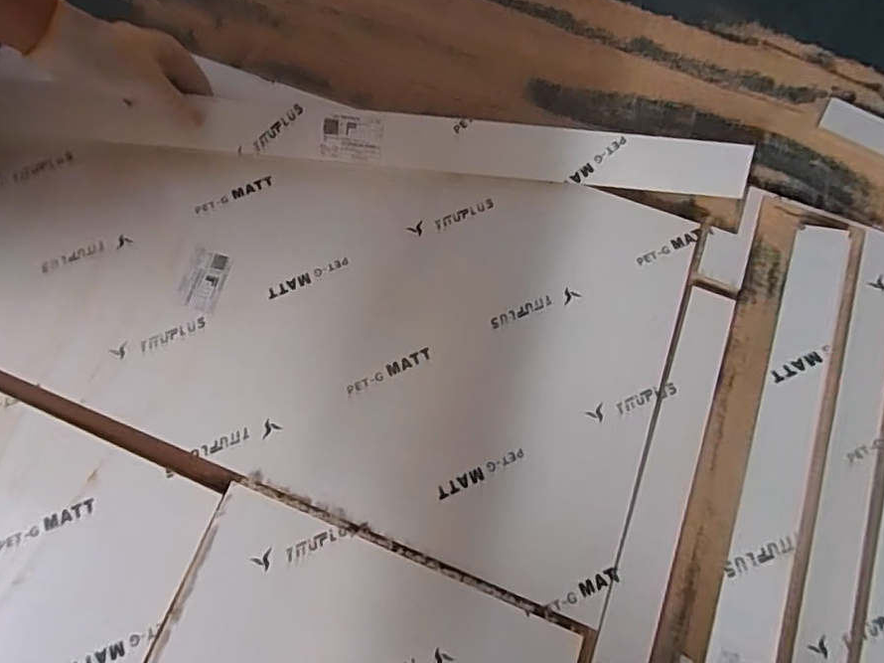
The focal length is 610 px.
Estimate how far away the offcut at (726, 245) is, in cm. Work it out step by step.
Edge pixels: (754, 188), (728, 295)
Real span ≈ 10.1 cm
Span in the image = √((754 - 728)² + (295 - 188)²) = 110 px
Distance from the camera = focal length · real span / span in the image = 610 · 10.1 / 110 = 56.0 cm
